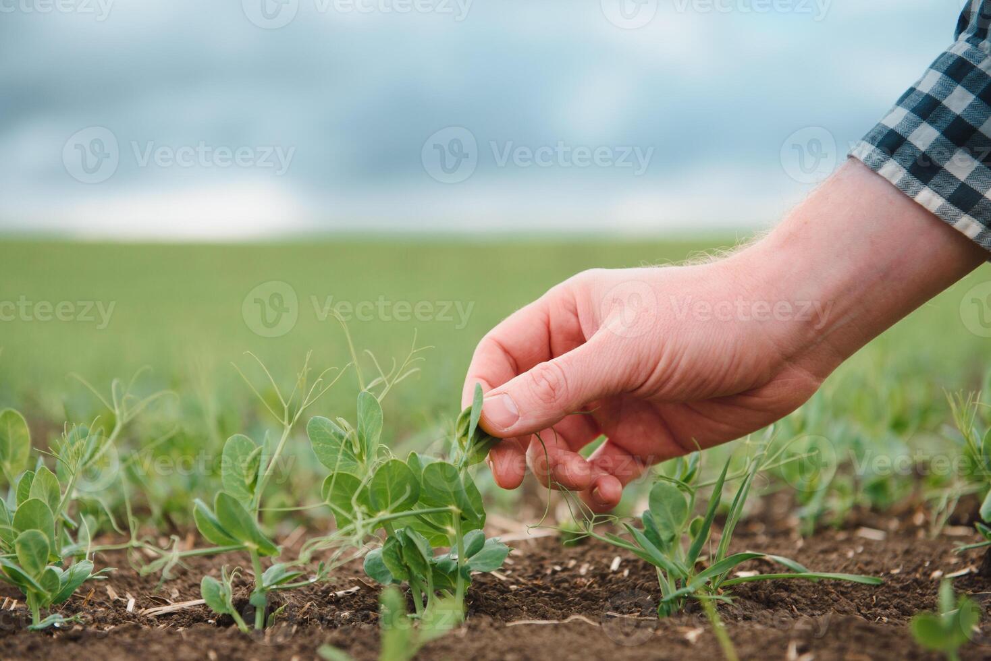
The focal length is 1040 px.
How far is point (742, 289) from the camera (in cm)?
49.8
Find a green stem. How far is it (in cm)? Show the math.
Position in the image: (460, 564)
Edge pixels: (458, 512), (462, 616)
Apparent size = sqrt((462 - 458)^2 + (616 - 512)^2) = 104 px
Physical size ≈ 4.1 cm
Distance = focal length * physical size / apparent size = 1040 * 4.1 / 104 = 41.0 cm
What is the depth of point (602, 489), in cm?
52.4
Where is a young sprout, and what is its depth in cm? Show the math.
Position in the image: (692, 539)
Edge pixels: (588, 519), (881, 581)
Apparent size = sqrt((881 - 588)^2 + (581 - 519)^2) = 299 px
Physical size ≈ 12.3 cm
Distance = focal length * physical size / apparent size = 1040 * 12.3 / 299 = 42.8 cm
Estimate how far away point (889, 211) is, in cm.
49.2
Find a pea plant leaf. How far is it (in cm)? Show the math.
Position in the image: (472, 432)
Edge pixels: (472, 464), (474, 385)
Apparent size = sqrt((474 - 472)^2 + (464 - 385)^2) = 79 px
Physical size ≈ 3.3 cm
Distance = focal length * physical size / apparent size = 1040 * 3.3 / 79 = 43.4 cm
